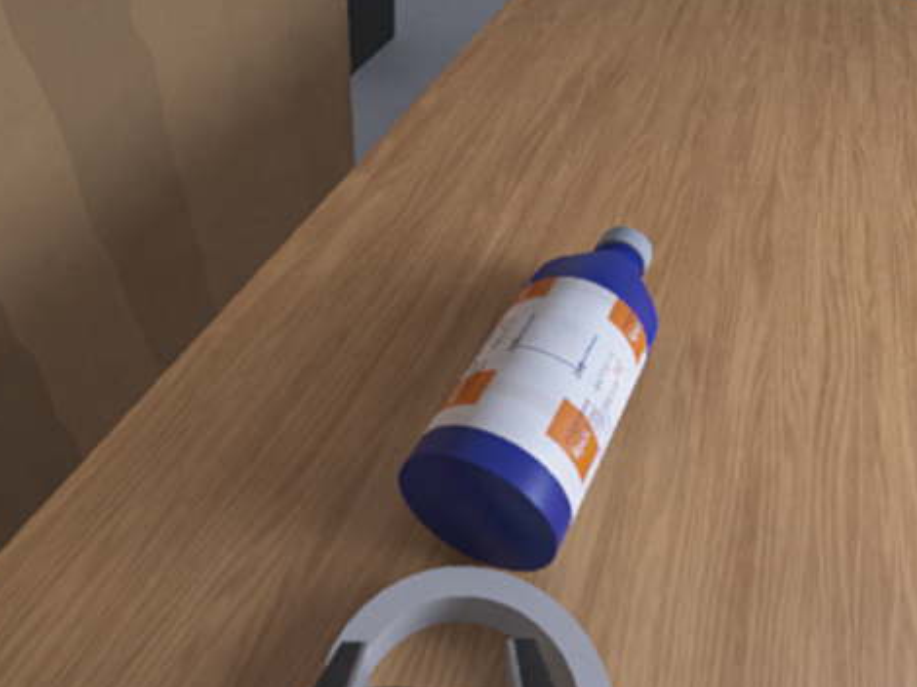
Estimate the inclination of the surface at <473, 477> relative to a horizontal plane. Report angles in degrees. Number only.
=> 90
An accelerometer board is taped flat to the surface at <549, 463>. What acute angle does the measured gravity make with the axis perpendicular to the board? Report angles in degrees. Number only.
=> 35
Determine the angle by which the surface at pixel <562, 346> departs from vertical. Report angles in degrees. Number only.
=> 85
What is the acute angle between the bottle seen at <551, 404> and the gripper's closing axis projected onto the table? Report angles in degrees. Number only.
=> 62
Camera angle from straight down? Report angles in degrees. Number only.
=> 44
